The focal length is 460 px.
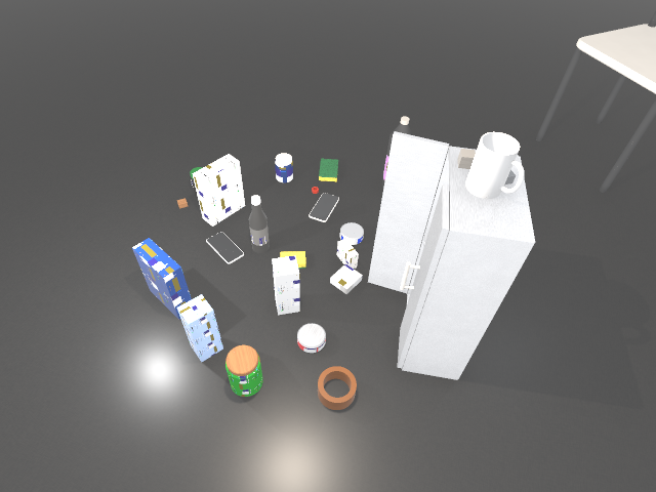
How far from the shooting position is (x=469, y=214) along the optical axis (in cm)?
92.5

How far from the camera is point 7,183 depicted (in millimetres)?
1789

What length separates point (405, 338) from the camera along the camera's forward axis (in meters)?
1.24

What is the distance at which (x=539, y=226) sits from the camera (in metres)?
1.75

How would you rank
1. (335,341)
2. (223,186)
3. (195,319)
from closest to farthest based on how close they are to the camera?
1. (195,319)
2. (335,341)
3. (223,186)

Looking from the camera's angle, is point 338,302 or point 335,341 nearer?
point 335,341

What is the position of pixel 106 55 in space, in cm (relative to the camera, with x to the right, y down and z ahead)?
(-119.9, -102.7, 248.9)

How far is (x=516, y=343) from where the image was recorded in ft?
4.61

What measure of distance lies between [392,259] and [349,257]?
0.17m

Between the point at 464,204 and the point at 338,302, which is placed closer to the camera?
the point at 464,204

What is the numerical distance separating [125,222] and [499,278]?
1314 mm

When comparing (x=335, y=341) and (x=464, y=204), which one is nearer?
(x=464, y=204)

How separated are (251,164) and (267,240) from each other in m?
0.49

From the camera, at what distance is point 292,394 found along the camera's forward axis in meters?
1.27

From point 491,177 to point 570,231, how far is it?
1011mm

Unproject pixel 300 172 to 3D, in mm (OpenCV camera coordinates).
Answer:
(-112, -303, 1902)

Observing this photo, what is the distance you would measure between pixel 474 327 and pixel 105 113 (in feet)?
6.23

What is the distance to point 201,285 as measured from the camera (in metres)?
1.50

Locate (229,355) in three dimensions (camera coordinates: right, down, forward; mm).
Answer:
(-256, 283, 1194)

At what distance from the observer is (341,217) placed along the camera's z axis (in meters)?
1.74

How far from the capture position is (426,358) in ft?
4.13

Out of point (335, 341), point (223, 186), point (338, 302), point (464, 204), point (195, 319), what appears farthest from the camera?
point (223, 186)

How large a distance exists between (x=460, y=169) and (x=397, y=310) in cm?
58.9
